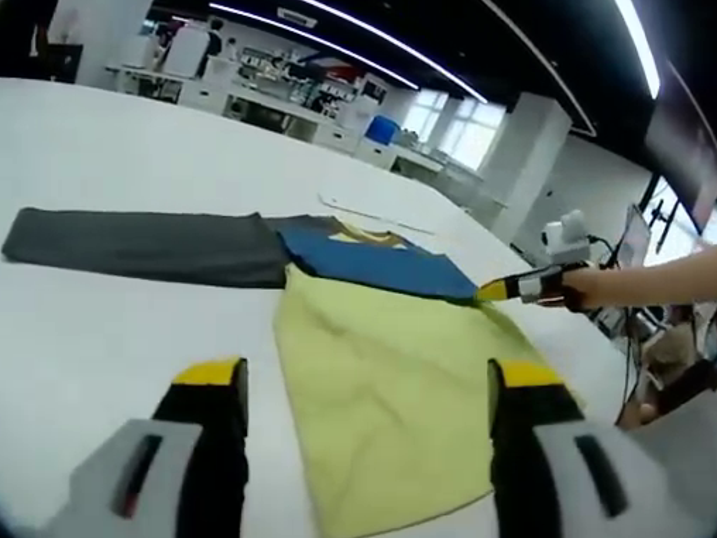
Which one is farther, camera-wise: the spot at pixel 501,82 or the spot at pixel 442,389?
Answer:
the spot at pixel 501,82
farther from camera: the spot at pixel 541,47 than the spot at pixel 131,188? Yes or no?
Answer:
yes
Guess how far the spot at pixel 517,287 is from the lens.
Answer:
39.3 centimeters
